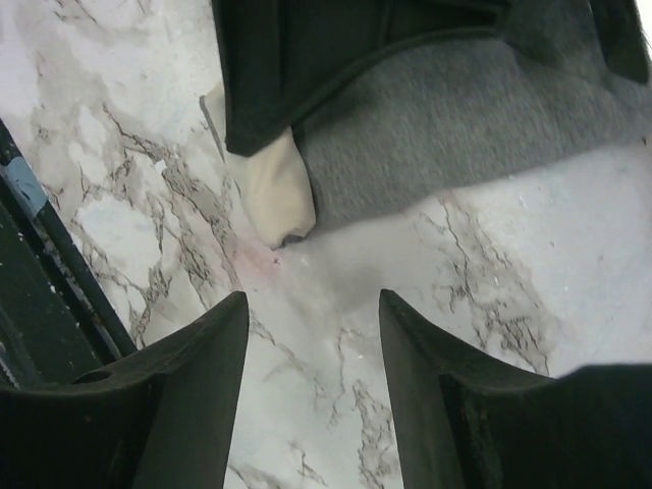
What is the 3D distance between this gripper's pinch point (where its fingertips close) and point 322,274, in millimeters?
67

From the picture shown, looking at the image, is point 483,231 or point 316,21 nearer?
point 316,21

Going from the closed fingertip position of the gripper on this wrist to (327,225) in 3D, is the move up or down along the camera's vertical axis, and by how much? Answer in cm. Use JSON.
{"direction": "up", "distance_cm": 3.1}

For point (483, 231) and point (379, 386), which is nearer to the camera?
point (483, 231)

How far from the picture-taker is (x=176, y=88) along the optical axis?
206mm

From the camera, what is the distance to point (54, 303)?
0.25m

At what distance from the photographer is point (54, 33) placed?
20.9 centimetres

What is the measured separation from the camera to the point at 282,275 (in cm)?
21.9

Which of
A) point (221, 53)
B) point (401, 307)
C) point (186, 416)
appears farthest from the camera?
point (221, 53)

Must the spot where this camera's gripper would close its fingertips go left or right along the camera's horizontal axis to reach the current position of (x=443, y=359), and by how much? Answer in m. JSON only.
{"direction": "right", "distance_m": 0.030}

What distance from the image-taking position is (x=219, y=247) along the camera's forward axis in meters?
0.22

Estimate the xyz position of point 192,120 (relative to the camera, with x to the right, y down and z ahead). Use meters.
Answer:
(-0.072, -0.066, 0.208)

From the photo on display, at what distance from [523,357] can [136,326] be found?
8.69 inches

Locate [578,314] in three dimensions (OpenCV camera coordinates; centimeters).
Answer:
(12.6, 3.4, 20.0)

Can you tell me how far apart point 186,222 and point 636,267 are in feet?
0.76

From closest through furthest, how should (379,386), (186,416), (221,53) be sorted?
1. (186,416)
2. (221,53)
3. (379,386)

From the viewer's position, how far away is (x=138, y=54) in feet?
0.67

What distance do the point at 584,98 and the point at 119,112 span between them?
0.23 meters

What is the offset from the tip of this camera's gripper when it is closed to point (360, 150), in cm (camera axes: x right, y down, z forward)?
(2.0, -6.4, 3.6)

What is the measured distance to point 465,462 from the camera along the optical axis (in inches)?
2.45

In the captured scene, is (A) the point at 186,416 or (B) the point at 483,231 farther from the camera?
(B) the point at 483,231

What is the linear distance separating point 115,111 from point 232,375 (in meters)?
0.17

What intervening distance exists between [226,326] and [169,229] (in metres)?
0.13

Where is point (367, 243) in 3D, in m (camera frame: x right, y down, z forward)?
(0.020, -0.001, 0.208)

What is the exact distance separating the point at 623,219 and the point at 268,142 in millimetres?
171

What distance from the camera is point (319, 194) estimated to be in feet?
0.65

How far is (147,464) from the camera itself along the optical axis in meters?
0.07
